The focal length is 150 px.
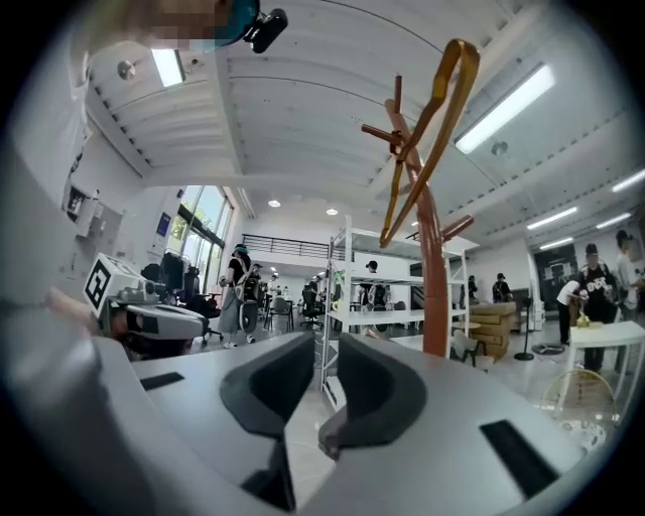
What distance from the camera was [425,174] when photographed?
142mm

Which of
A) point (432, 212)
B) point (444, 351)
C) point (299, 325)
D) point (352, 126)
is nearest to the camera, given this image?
point (444, 351)

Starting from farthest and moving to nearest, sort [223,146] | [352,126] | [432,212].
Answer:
[223,146]
[352,126]
[432,212]

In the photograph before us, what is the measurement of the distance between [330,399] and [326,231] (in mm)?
7412

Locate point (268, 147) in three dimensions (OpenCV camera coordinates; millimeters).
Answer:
(-714, -1396, 1598)

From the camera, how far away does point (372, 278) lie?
1.51 meters

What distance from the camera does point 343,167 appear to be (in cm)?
192.0

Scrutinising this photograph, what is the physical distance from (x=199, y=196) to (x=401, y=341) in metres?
6.07

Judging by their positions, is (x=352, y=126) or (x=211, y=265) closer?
(x=352, y=126)

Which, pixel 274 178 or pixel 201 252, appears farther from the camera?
pixel 201 252

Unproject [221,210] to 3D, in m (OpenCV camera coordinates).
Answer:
(-4.239, -1.970, 5.331)

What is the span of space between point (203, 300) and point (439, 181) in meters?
4.26

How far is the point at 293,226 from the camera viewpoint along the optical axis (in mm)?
7761

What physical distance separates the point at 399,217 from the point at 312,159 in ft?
6.64

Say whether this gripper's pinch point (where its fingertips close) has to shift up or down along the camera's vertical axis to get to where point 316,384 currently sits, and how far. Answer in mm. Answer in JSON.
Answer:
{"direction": "down", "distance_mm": 1605}

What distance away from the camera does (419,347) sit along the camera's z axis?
1.50m

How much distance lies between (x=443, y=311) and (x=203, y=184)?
2.90 meters

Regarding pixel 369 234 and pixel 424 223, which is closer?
pixel 424 223

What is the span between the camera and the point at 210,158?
5.478 ft

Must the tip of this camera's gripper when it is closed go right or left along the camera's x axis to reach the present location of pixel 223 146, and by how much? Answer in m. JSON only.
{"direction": "left", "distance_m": 1.339}

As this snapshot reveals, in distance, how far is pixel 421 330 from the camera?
3.61 m

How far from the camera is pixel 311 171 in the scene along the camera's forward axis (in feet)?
6.67

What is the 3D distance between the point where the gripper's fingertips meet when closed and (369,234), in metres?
1.49

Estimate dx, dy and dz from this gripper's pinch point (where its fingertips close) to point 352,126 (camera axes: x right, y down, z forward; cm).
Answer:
(29.3, -145.8, 119.7)

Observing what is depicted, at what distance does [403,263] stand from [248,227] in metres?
7.19

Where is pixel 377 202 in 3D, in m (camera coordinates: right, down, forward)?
(0.833, -0.903, 2.278)

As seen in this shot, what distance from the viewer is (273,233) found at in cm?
743.8
